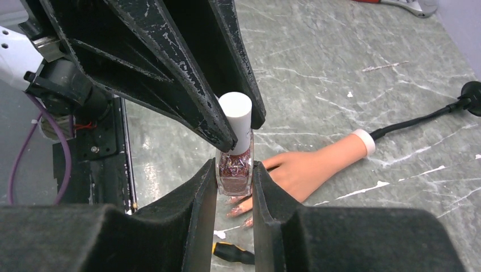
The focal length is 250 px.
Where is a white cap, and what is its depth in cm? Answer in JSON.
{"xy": [234, 101], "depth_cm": 10.9}
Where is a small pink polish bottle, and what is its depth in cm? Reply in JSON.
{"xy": [234, 161], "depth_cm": 12.6}
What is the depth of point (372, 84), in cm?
49.4
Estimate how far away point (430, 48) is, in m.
0.52
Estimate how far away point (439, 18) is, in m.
0.55
